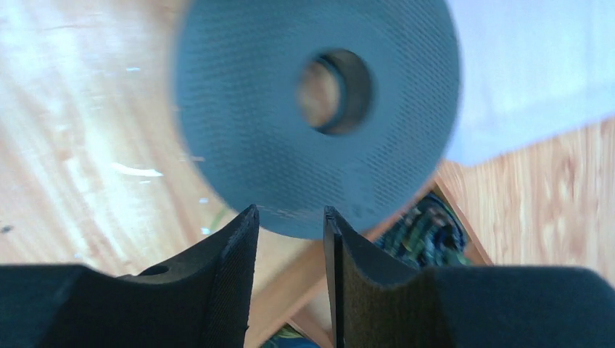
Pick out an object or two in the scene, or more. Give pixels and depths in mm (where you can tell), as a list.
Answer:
- spool (254, 130): 188 mm
- green cable (217, 215)

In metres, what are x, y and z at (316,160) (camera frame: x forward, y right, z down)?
(0.205, 0.008, -0.008)

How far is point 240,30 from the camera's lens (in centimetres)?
17.3

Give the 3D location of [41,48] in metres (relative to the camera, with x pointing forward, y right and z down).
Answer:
(0.200, -0.170, -0.080)

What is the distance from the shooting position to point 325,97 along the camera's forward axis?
0.27 metres

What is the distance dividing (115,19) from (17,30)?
0.06m

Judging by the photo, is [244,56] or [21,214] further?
[21,214]

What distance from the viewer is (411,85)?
0.705 feet

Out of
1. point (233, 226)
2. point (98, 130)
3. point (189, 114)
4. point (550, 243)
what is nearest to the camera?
point (233, 226)

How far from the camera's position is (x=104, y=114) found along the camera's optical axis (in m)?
0.22

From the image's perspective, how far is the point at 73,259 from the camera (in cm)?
23.2

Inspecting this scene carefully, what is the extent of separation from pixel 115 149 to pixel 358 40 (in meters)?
0.19

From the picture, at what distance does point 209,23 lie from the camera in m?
0.17

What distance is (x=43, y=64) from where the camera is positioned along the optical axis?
202mm

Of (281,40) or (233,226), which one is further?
(281,40)

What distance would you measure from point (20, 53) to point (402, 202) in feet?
0.90

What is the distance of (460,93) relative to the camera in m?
0.23

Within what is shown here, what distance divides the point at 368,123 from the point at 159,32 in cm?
16.0
